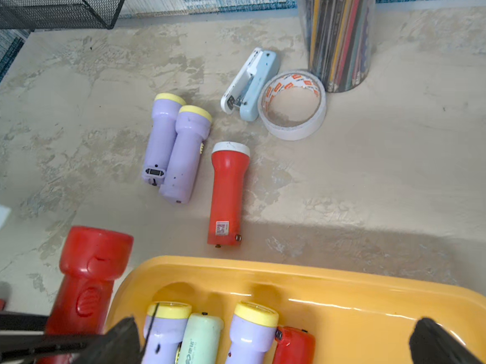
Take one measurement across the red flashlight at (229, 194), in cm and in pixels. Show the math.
Real size ≈ 3.7 cm
Edges: (212, 193), (243, 195)
Apparent size = √((243 − 212)² + (195 − 193)²) = 31 px
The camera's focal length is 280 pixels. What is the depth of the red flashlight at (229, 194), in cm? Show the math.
Distance from the camera = focal length × real size ÷ apparent size = 280 × 3.7 ÷ 31 = 33.4 cm
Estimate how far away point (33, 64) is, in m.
0.587
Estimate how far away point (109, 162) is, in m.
0.440
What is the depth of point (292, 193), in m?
0.352
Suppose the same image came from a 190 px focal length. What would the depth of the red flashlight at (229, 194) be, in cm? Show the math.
Distance from the camera = focal length × real size ÷ apparent size = 190 × 3.7 ÷ 31 = 22.7 cm
